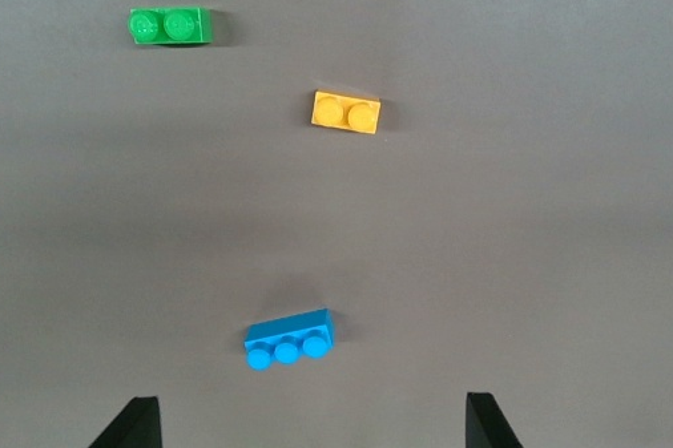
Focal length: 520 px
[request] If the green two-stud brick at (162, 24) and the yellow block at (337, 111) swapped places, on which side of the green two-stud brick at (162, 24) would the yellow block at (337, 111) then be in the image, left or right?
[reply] Left
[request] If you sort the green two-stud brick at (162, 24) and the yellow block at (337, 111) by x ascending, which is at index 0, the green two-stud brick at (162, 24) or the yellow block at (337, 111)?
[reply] The green two-stud brick
